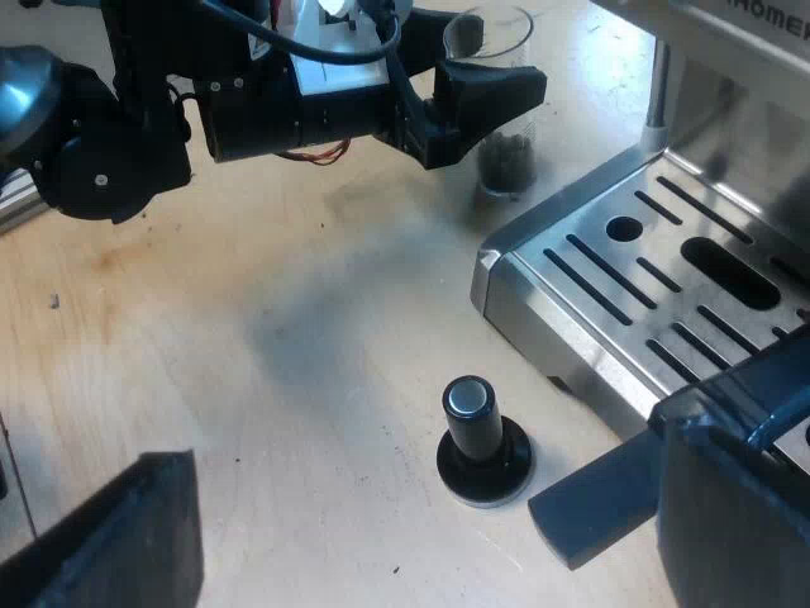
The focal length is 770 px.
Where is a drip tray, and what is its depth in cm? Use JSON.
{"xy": [660, 284], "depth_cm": 38.9}
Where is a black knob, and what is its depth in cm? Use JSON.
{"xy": [485, 459], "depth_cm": 38.7}
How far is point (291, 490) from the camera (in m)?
0.42
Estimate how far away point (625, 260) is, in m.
0.40
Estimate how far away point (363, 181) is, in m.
0.56
